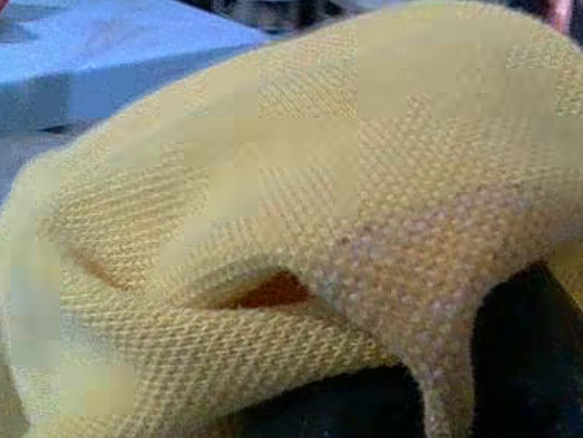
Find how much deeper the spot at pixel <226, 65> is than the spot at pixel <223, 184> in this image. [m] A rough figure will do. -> 0.02
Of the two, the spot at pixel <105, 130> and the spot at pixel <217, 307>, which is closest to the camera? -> spot at pixel <217, 307>
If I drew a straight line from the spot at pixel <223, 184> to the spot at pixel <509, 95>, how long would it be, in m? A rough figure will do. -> 0.03
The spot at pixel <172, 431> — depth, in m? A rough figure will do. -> 0.06
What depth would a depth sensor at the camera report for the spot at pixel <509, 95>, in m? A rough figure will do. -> 0.06
